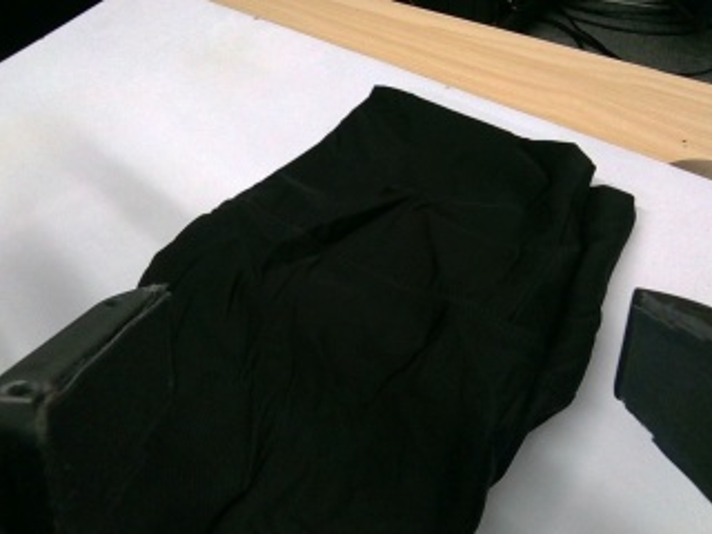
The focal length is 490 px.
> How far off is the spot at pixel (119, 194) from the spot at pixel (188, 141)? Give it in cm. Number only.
5.7
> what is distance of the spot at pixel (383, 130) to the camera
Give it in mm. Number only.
273
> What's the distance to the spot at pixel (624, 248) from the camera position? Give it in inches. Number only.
8.2
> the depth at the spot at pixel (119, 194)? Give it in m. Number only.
0.304
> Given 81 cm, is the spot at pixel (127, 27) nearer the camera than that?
yes
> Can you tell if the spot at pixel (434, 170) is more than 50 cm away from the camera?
no
